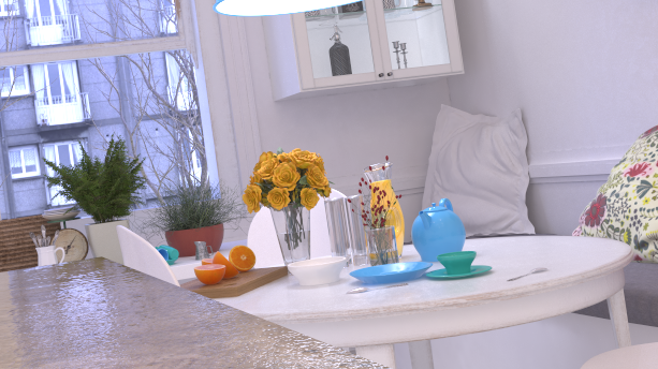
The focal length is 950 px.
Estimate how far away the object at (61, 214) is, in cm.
390.8
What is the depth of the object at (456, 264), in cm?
214.4
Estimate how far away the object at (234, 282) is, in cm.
249.0
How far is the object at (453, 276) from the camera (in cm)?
214.3
